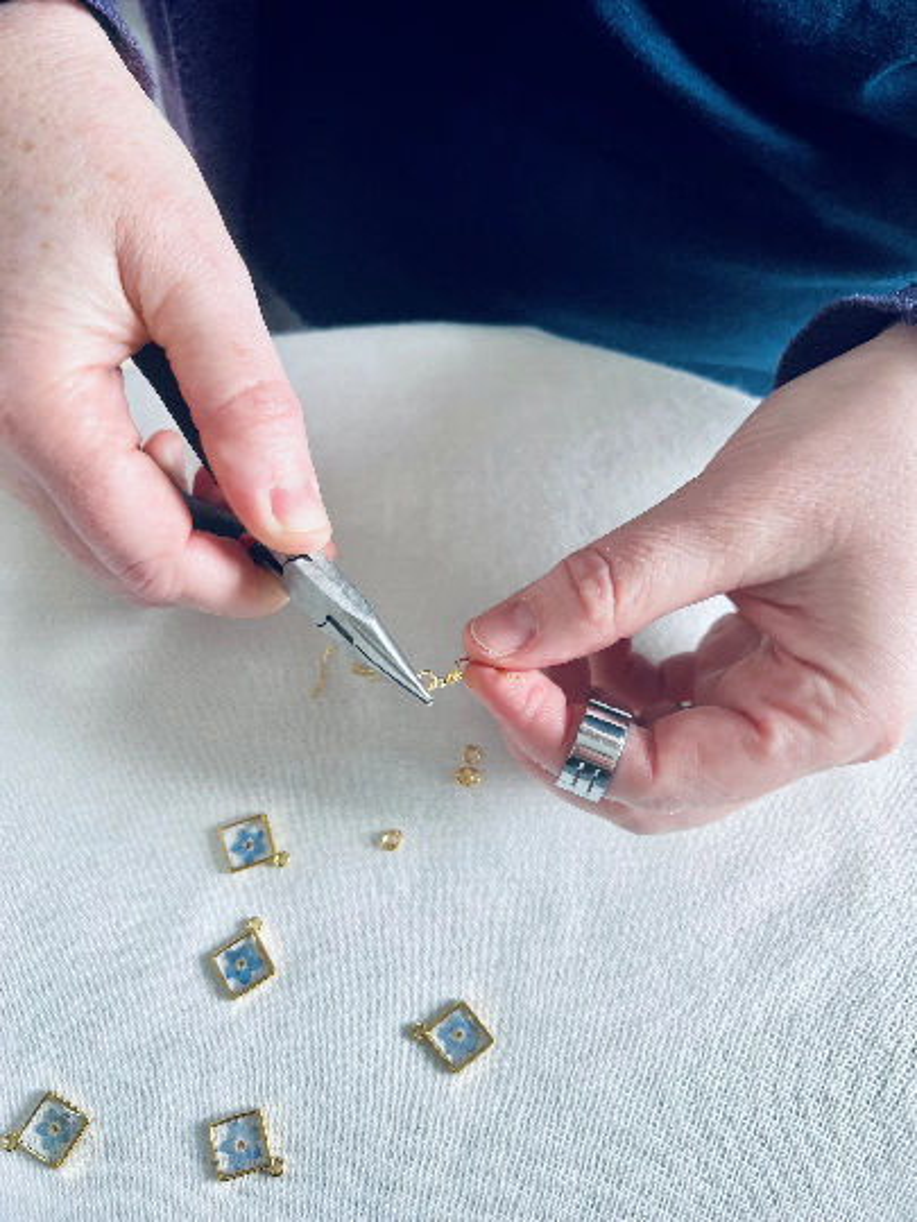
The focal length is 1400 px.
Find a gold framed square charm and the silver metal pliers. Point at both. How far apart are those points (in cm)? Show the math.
Gold framed square charm: at (456, 1037), depth ~ 30.0 cm
Silver metal pliers: at (293, 571), depth ~ 31.4 cm
Difference across the image ~ 10.7 cm
Depth difference = 31.4 - 30.0 = 1.4 cm
Straight-line distance = sqrt(difference across the image**2 + depth difference**2) = sqrt(10.7**2 + 1.4**2) = 10.8 cm
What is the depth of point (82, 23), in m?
0.32
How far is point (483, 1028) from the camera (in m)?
0.30
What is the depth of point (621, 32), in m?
0.35
